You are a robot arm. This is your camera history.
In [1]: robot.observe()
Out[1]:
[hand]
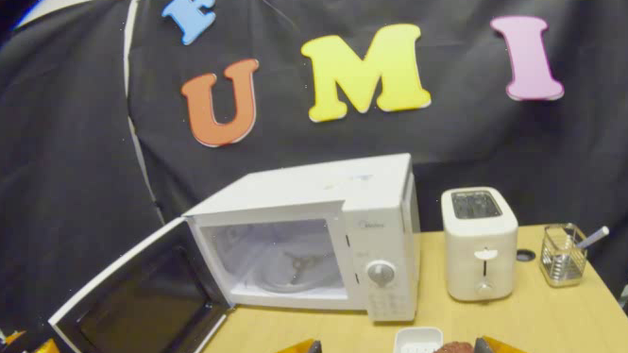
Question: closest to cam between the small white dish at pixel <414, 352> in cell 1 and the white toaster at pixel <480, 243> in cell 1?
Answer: The small white dish.

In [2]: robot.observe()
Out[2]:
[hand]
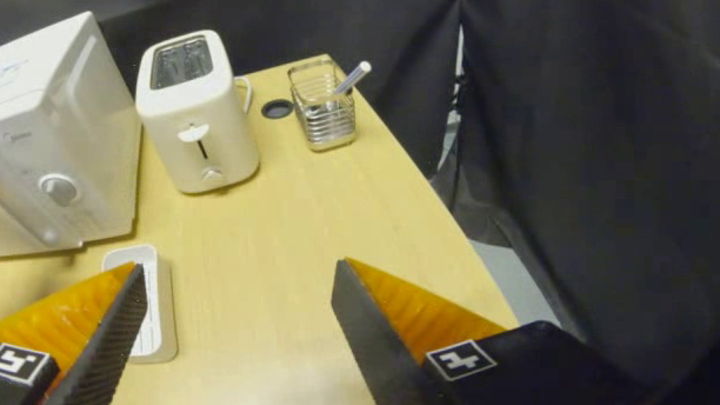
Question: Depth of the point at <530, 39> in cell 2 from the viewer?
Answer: Roughly 661 mm.

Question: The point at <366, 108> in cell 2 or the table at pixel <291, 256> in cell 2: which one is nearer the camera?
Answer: The table at pixel <291, 256> in cell 2.

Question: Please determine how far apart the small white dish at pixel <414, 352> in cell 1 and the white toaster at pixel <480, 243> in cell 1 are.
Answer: Roughly 219 mm.

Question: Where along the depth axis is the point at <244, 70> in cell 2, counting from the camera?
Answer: Roughly 735 mm.

